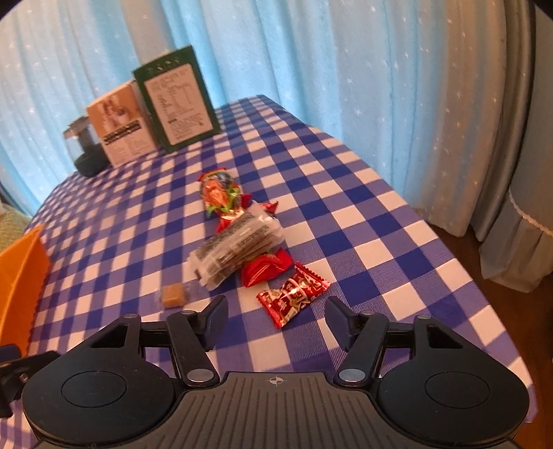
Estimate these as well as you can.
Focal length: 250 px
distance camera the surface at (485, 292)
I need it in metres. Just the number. 0.874
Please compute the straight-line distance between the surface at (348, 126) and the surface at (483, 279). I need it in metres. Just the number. 0.933
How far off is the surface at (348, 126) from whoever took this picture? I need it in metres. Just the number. 0.813
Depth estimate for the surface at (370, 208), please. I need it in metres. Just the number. 0.269
